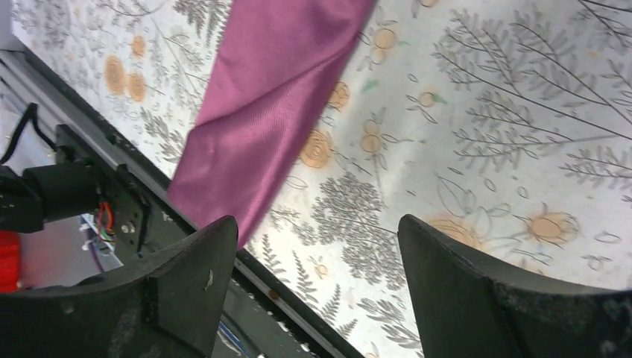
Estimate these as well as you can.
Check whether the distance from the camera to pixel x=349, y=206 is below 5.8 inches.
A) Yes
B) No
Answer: B)
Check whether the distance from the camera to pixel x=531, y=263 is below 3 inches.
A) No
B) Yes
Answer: A)
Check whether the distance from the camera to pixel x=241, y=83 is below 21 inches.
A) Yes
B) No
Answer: A)
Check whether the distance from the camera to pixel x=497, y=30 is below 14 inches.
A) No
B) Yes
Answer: B)
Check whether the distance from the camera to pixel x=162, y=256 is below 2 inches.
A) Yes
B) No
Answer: B)
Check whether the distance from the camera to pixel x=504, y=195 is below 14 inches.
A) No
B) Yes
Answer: B)
